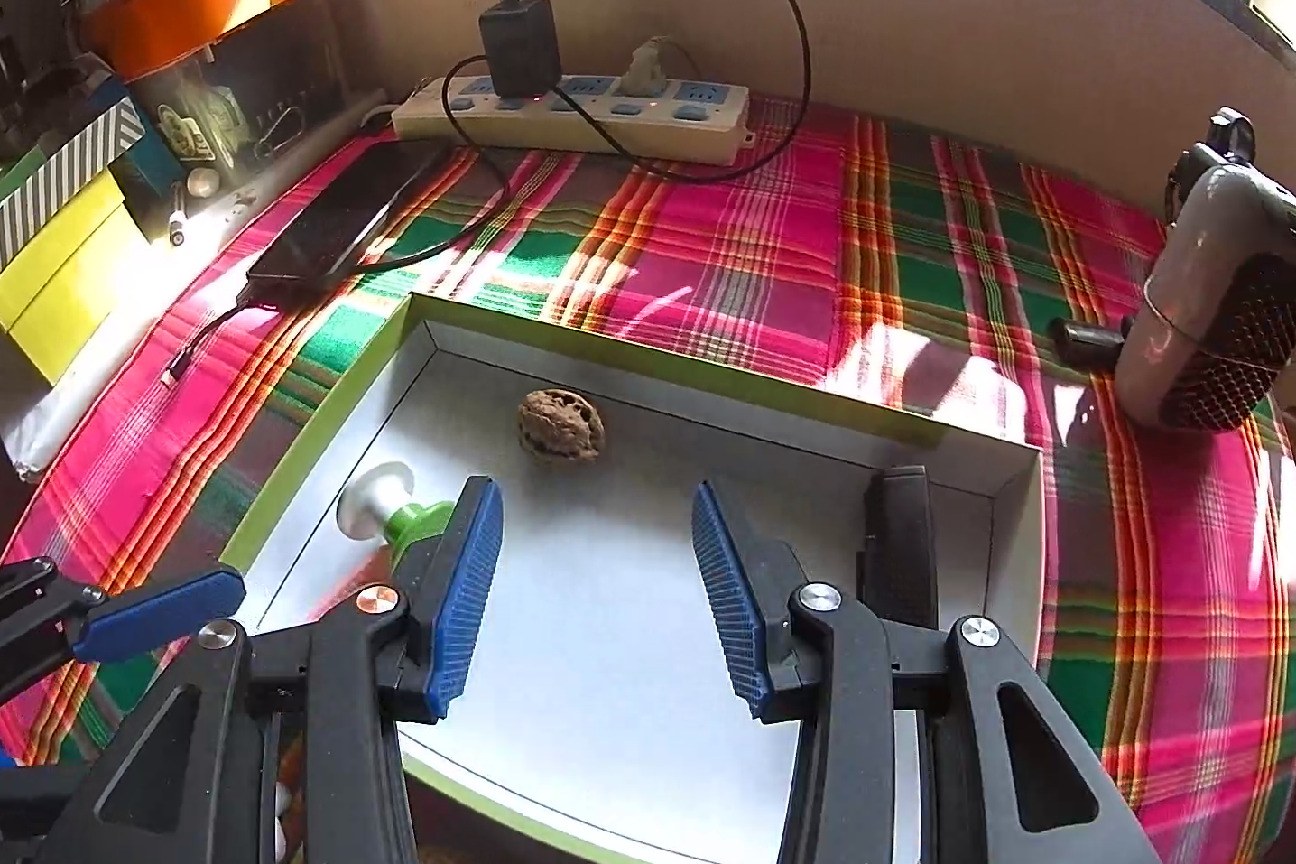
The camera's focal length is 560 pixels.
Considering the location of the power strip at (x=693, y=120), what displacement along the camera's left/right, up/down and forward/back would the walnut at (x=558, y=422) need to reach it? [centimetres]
Right: 7.2 centimeters, up: 16.2 centimeters, forward: 13.5 centimeters.

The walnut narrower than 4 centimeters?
Yes.

